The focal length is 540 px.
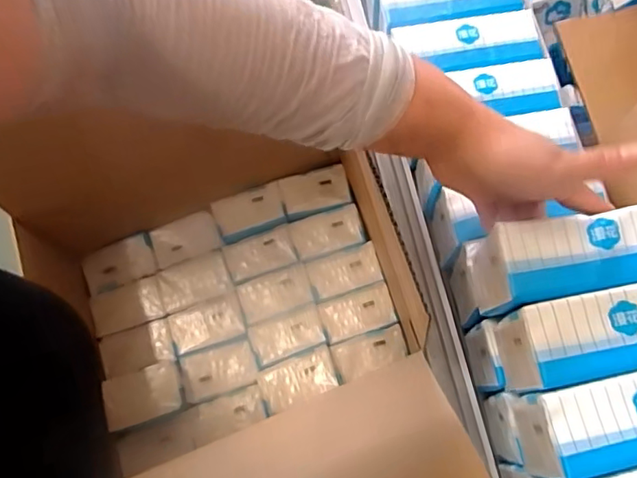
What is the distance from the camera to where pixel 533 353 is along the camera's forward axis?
34.5cm

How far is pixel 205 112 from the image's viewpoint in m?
0.330

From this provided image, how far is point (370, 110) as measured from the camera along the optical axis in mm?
323

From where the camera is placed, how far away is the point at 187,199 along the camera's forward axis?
2.178 feet

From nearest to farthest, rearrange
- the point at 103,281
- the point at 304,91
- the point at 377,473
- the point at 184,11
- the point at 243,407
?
the point at 184,11 < the point at 304,91 < the point at 377,473 < the point at 243,407 < the point at 103,281

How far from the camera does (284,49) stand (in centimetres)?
30.6

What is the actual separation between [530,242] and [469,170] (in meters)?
0.067

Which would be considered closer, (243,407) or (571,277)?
(571,277)

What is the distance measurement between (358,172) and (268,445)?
34.5cm

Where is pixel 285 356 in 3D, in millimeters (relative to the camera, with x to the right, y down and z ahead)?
(-37, 135, 621)

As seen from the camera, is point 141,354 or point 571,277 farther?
point 141,354

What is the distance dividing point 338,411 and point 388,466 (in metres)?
0.071

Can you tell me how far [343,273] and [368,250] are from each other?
0.142ft

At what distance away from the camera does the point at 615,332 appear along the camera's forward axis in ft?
1.117

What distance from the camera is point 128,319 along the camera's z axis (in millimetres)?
666

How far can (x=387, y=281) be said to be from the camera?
2.057ft

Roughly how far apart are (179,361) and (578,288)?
455 mm

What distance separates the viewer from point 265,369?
62.0 centimetres

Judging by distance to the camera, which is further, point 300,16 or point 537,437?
point 537,437

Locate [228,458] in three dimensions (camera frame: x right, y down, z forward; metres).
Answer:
(-0.075, 0.184, 0.455)

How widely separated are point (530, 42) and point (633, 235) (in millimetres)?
245

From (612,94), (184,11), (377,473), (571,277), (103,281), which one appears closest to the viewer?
(184,11)

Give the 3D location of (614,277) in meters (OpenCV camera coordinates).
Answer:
(0.201, 0.026, 0.353)
